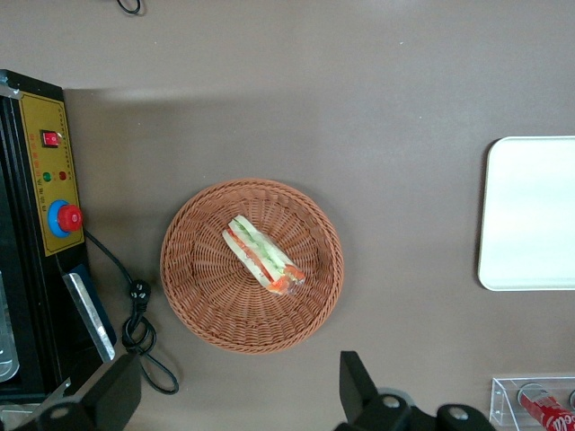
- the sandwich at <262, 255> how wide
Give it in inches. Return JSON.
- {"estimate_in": 2.0}
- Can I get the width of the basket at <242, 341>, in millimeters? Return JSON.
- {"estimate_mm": 289}
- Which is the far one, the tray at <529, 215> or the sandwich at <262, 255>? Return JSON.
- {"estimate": "tray"}
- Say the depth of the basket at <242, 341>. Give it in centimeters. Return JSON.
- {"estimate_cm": 58.2}
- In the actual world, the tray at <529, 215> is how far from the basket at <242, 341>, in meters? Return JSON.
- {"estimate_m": 0.532}
